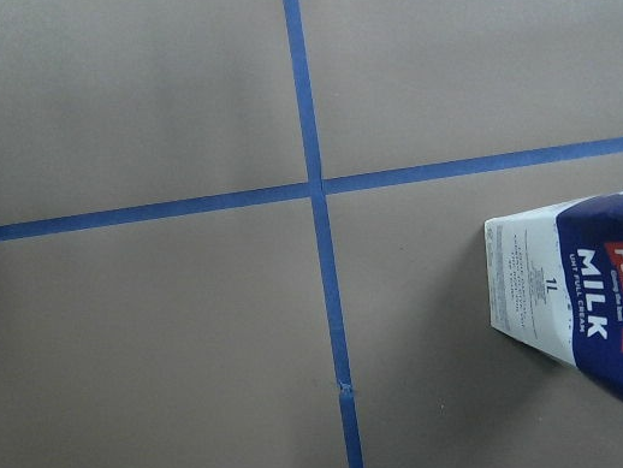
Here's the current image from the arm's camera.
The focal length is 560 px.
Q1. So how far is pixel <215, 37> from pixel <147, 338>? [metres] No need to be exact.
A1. about 0.20 metres

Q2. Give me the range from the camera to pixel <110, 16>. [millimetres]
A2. about 363 millimetres

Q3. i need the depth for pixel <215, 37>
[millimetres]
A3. about 362 millimetres

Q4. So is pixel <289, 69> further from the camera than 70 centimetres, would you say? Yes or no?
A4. no

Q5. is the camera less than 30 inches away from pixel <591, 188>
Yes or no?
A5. yes

